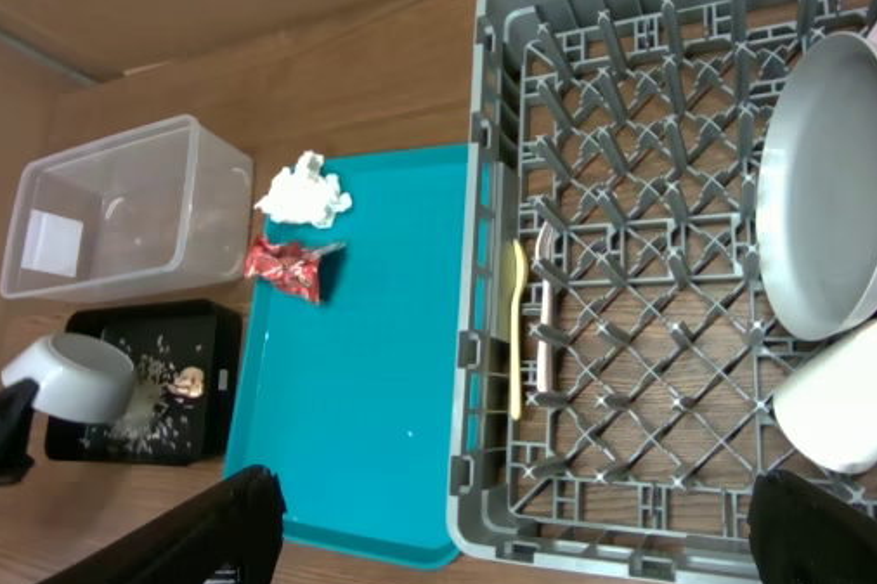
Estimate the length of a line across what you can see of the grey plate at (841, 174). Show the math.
Real size ≈ 17.1 cm
Opposite edges: (817, 339), (863, 41)
Size in pixels = √((863 - 817)² + (339 - 41)²) = 302 px
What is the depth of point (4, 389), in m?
0.54
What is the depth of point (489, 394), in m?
0.47
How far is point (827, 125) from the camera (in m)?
0.37
